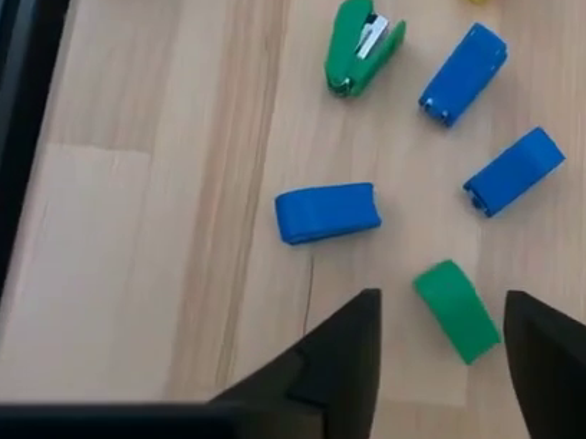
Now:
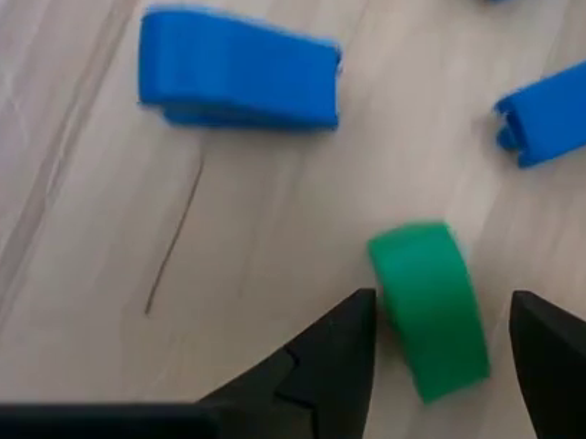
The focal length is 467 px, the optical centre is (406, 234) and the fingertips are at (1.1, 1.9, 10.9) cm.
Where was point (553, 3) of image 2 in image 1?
[484, 118]
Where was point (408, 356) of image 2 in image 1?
[450, 337]
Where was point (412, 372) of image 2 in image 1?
[456, 348]
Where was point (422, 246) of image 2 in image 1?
[442, 275]
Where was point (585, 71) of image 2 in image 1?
[507, 156]
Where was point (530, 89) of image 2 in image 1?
[479, 174]
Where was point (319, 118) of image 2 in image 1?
[371, 222]
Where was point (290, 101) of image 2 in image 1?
[355, 218]
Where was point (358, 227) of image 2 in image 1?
[404, 274]
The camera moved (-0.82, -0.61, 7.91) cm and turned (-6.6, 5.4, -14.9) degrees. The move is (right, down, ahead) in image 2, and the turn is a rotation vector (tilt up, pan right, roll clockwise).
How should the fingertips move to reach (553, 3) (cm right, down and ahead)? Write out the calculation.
Same point in image 1: (484, 118)
Lens distortion: small
With the camera's turn undone = (484, 118) rotated by (6.6, -5.4, 14.9) degrees = (476, 81)
Shift in y = 81 - 3 = 78 px
Pixels from centre = 81 - 234 = -153 px
Depth = (focal length * move down - pixels from centre * move ahead) / shift = (467 * (-0.61) - (-153) * 7.91) / 78 = (-284.87 - (-1210.23)) / 78 = 925.36 / 78 = 11.9 cm
Right of the camera = (x - centre x) * depth / focal length = (553 - 406) * 11.9 / 467 = 3.7 cm
Down from the camera = (y - centre y) * depth / focal length = (3 - 234) * 11.9 / 467 = -5.9 cm
From the fingertips = (right, down, depth) - fingertips = (3.7, -5.9, 11.9) - (1.1, 1.9, 10.9) = (2.6, -7.8, 1.0) cm
Between the fingers? no
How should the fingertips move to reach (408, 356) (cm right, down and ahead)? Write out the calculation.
Same point in image 1: (450, 337)
Lens distortion: small
With the camera's turn undone = (450, 337) rotated by (6.6, -5.4, 14.9) degrees = (385, 284)
Shift in y = 284 - 356 = -72 px
Pixels from centre = 284 - 234 = 50 px
Depth = (focal length * move down - pixels from centre * move ahead) / shift = (467 * (-0.61) - 50 * 7.91) / (-72) = (-284.87 - 395.5) / (-72) = -680.37 / (-72) = 9.4 cm
Right of the camera = (x - centre x) * depth / focal length = (408 - 406) * 9.4 / 467 = 0.0 cm
Down from the camera = (y - centre y) * depth / focal length = (356 - 234) * 9.4 / 467 = 2.5 cm
From the fingertips = (right, down, depth) - fingertips = (0.0, 2.5, 9.4) - (1.1, 1.9, 10.9) = (-1.1, 0.6, -1.5) cm
Between the fingers? yes
